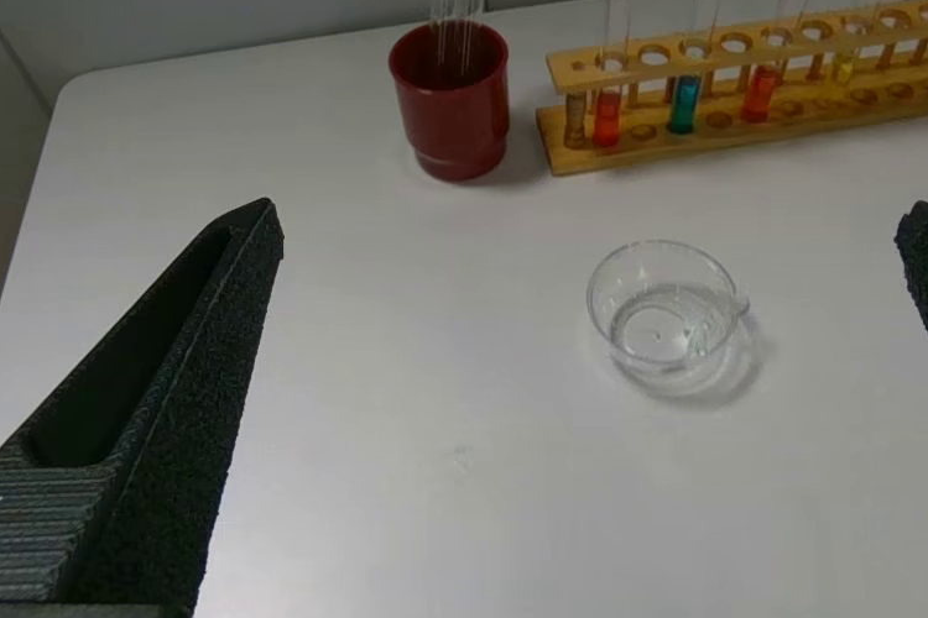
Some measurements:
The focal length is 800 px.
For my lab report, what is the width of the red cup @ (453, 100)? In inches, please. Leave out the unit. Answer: 2.8
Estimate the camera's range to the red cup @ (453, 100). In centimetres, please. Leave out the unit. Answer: 52.0
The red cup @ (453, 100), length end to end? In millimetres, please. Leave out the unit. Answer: 109
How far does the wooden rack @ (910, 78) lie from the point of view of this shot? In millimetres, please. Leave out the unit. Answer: 608
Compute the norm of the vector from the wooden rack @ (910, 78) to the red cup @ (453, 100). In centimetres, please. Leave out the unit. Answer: 35.4
